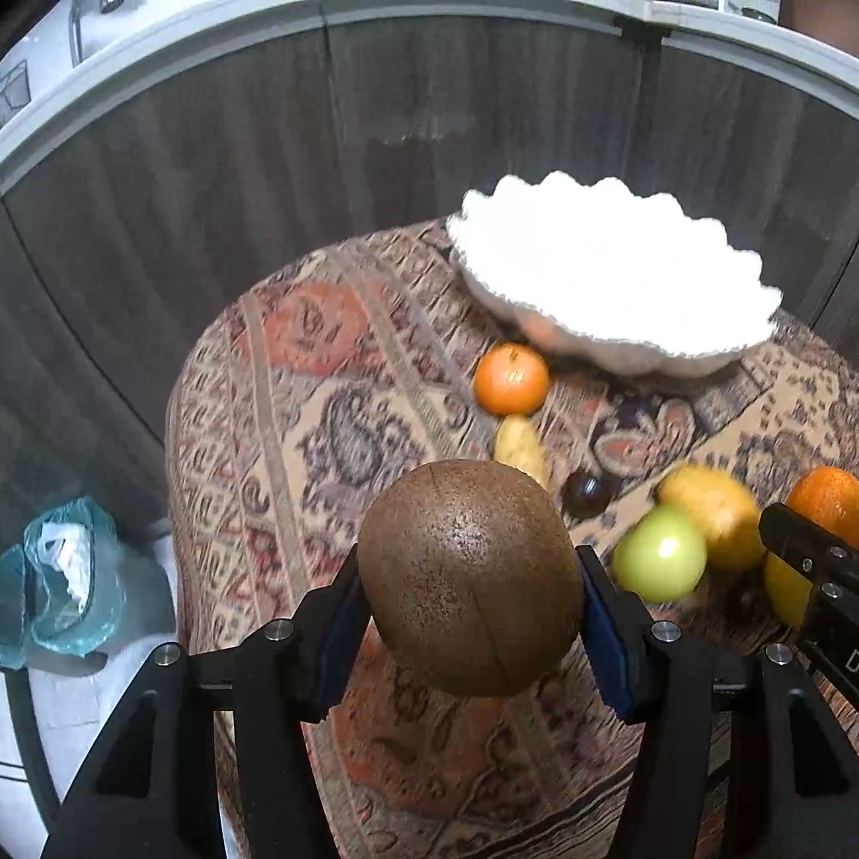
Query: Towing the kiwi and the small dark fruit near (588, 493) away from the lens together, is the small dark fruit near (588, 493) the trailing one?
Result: No.
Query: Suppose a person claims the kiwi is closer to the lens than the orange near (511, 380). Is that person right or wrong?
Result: Right.
